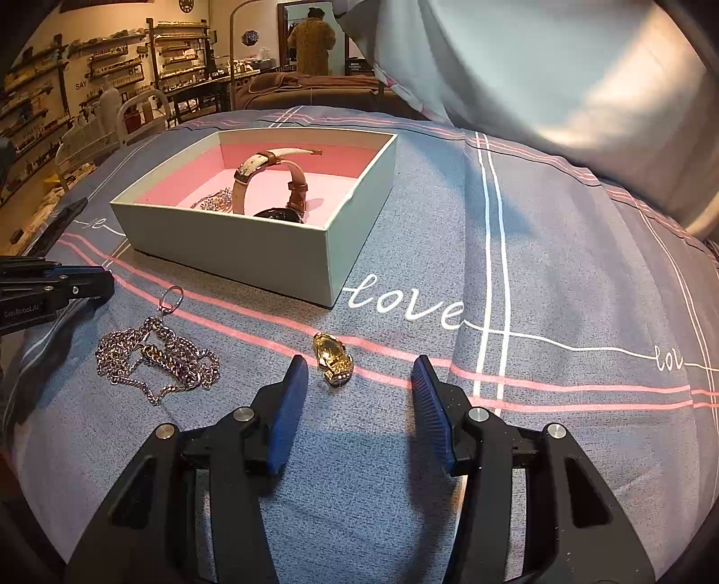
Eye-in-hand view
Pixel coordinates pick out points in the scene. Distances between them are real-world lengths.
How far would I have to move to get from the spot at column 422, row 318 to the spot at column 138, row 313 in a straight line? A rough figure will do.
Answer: Between the spot at column 422, row 318 and the spot at column 138, row 313, the distance is 7 inches.
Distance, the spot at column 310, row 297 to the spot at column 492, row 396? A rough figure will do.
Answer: The distance of the spot at column 310, row 297 from the spot at column 492, row 396 is about 4 inches.
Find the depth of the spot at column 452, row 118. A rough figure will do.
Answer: The spot at column 452, row 118 sits 18 inches from the camera.
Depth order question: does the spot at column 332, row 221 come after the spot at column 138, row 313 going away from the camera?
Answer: no
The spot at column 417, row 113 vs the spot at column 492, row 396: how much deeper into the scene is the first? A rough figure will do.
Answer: How much farther the spot at column 417, row 113 is than the spot at column 492, row 396 from the camera: 14 inches.
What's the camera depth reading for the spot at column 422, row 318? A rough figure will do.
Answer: In this image, the depth of the spot at column 422, row 318 is roughly 6 inches.
